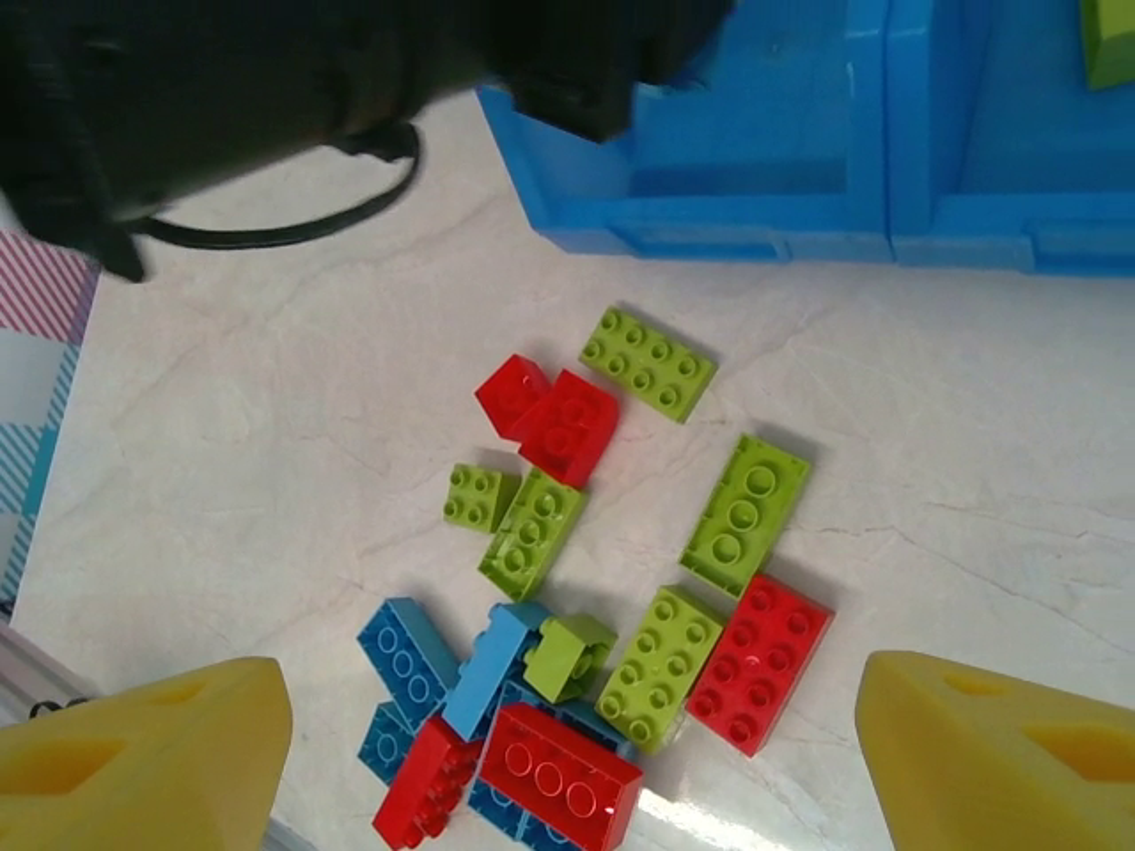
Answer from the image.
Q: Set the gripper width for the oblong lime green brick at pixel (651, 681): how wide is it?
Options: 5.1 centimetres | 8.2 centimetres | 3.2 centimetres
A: 3.2 centimetres
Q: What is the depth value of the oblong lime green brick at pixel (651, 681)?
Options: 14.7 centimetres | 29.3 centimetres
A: 29.3 centimetres
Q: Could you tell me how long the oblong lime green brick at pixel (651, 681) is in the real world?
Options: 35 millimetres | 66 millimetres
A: 66 millimetres
